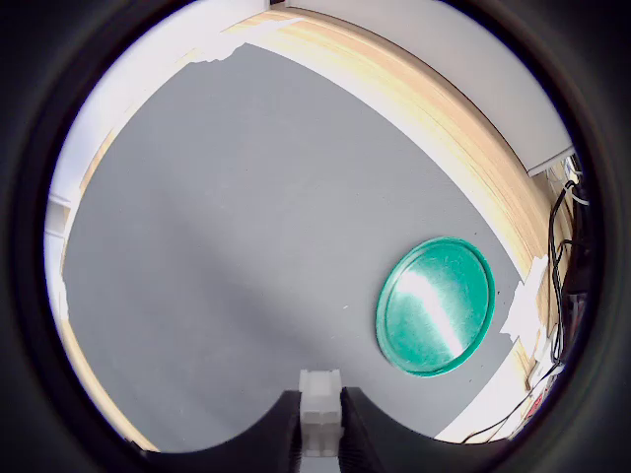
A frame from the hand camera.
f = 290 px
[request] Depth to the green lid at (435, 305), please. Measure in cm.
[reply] Roughly 14.8 centimeters
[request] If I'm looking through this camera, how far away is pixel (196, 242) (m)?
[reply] Roughly 0.151 meters
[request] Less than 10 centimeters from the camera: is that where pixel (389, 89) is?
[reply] No
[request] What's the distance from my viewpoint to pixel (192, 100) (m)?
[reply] Roughly 0.164 meters
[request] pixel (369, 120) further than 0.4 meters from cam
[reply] No
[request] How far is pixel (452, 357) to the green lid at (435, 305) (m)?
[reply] Roughly 0.041 meters
